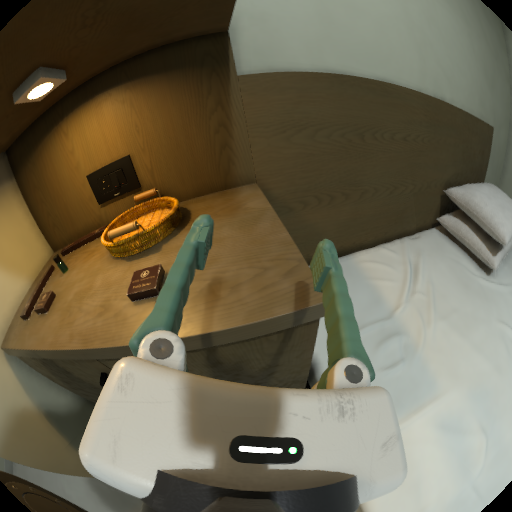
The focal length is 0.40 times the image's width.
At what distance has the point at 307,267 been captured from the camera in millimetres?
271

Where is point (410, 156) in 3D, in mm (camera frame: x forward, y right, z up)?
(558, 586, 377)

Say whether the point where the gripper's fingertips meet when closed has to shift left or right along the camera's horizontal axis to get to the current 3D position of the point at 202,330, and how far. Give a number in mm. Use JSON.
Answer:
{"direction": "left", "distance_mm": 69}

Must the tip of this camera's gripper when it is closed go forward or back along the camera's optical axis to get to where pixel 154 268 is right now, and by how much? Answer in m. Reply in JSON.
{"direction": "forward", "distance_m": 0.117}

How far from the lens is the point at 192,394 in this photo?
4.5 cm

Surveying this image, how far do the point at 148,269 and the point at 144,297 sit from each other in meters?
0.048

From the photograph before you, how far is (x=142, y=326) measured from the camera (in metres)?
0.072

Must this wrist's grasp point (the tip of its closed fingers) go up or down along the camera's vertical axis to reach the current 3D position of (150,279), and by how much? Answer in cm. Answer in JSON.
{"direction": "down", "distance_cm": 4.5}

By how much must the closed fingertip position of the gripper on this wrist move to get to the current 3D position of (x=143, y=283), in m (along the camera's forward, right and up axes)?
(0.093, -0.173, -0.051)

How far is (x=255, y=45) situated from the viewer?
316 millimetres

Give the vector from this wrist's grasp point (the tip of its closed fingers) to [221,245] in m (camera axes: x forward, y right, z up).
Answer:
(0.165, -0.065, 0.007)

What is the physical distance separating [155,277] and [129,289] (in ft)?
0.154

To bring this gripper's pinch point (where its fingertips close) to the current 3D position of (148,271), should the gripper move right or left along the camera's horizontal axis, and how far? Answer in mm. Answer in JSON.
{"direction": "left", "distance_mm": 175}

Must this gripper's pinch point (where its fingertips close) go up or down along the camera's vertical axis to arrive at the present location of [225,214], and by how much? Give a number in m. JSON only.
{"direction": "up", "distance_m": 0.078}

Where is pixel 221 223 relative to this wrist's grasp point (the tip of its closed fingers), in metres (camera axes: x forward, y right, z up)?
(0.223, -0.076, 0.054)

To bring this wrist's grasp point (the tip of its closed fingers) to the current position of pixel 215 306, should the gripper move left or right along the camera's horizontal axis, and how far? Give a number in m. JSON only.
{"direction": "left", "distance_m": 0.057}

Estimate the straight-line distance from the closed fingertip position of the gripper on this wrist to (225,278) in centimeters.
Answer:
12.1

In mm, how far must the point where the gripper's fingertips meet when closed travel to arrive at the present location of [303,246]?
570

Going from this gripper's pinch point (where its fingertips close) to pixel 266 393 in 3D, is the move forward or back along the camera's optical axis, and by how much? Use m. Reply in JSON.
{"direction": "back", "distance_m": 0.126}

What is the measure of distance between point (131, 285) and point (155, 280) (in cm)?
4.5
